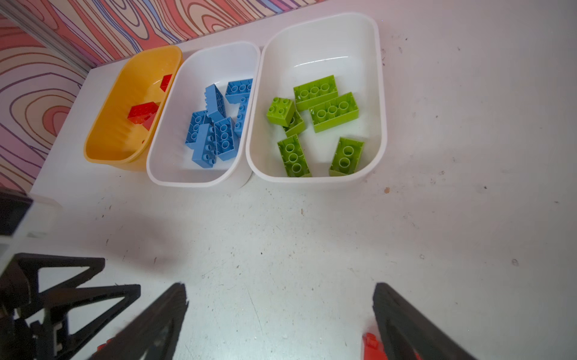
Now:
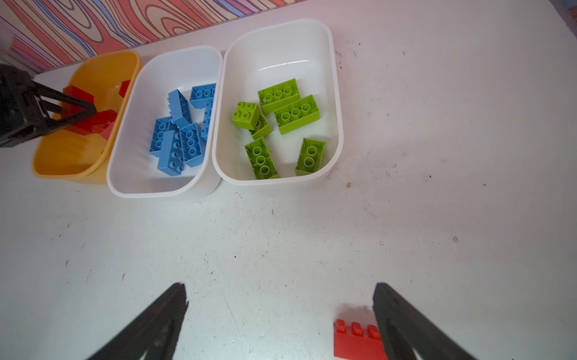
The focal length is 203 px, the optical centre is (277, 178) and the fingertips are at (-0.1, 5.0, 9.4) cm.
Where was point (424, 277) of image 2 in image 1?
[470, 299]
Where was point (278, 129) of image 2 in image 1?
[313, 126]
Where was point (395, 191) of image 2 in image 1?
[441, 201]
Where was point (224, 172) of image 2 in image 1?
[256, 167]
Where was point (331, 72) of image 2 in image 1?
[375, 68]
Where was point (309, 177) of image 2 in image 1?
[344, 178]
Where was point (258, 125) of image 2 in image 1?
[292, 122]
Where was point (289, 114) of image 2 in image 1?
[325, 112]
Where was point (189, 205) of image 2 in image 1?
[219, 198]
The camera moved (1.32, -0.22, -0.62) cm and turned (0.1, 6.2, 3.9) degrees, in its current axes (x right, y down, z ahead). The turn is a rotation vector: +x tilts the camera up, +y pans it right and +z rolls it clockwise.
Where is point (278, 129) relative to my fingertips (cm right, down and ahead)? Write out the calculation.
In image 1: (313, 126)
Lens distortion: small
Without the rotation = (313, 126) rotated by (-0.1, -6.2, -3.9) degrees = (287, 125)
Disparity in x = 287 − 278 = 9 px, too small to triangulate
Depth by eye ≈ 30.4 cm
Right of the camera ≈ 0.1 cm
Down from the camera ≈ -6.9 cm
From the fingertips = (right, down, depth) − fingertips = (0.1, -6.9, 30.4) − (-0.1, 5.0, 9.4) = (0.2, -11.9, 21.0) cm
If I closed now, would that point be between the fingertips? no
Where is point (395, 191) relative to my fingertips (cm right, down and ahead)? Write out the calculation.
In image 1: (441, 201)
Lens distortion: small
Without the rotation = (441, 201) rotated by (-0.1, -6.2, -3.9) degrees = (409, 190)
Disparity in x = 409 − 395 = 14 px
Pixels from centre = 409 − 277 = 132 px
Depth = (focal length × move right − pixels from centre × move ahead) / disparity = (203 × 1.32 − 132 × (-0.62)) / 14 = (267.96 − (-81.84)) / 14 = 349.8 / 14 = 25.0 cm
Right of the camera = (x − centre x) × depth / focal length = (395 − 277) × 25.0 / 203 = 14.5 cm
Down from the camera = (y − centre y) × depth / focal length = (191 − 178) × 25.0 / 203 = 1.6 cm
From the fingertips = (right, down, depth) − fingertips = (14.5, 1.6, 25.0) − (-0.1, 5.0, 9.4) = (14.6, -3.4, 15.6) cm
If I closed now, would that point be between the fingertips? no
